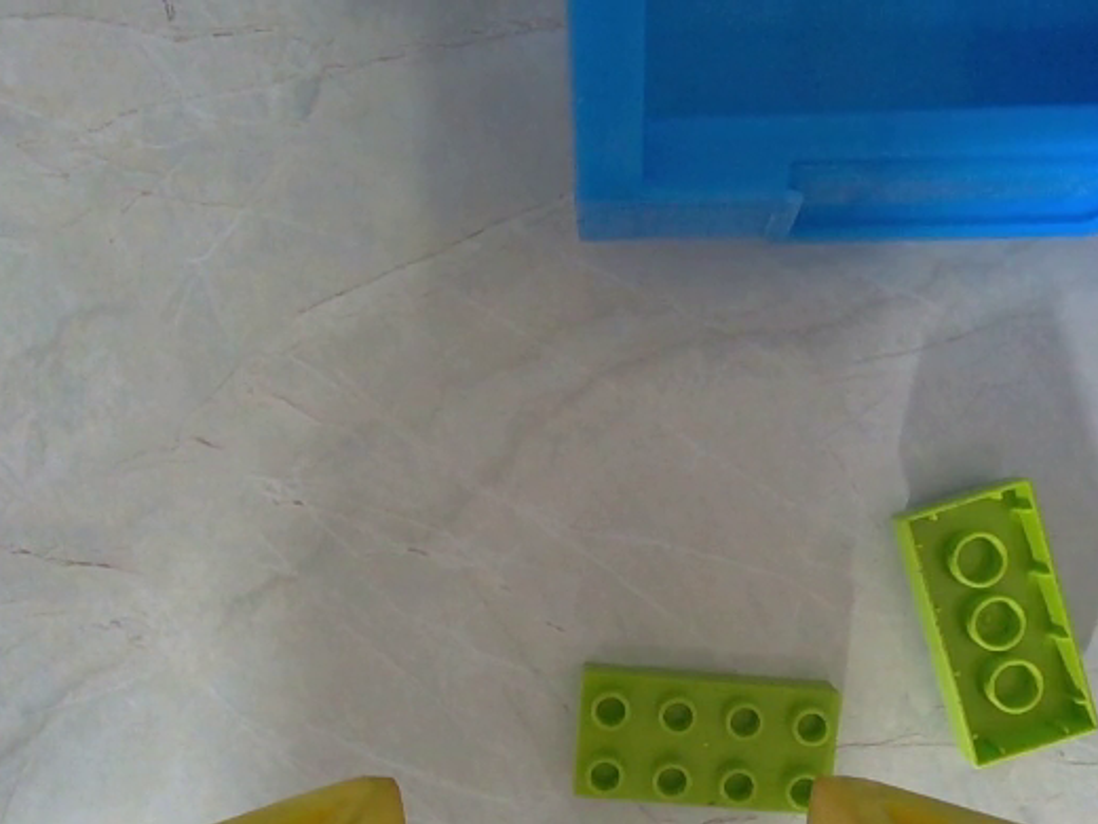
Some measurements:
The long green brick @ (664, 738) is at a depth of 20.0 centimeters.
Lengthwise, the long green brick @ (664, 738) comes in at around 6.2 centimeters.
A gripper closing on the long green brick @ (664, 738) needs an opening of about 3.1 centimeters.
